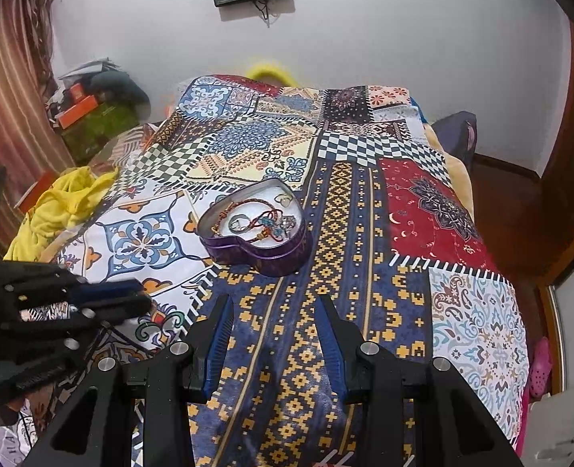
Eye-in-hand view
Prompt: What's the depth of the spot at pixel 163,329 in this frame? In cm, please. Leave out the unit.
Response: 18.2

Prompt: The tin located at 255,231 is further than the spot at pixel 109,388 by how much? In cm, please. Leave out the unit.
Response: 17.2

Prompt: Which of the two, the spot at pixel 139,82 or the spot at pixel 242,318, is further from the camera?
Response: spot at pixel 139,82

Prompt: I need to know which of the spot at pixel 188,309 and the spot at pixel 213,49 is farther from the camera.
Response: spot at pixel 213,49

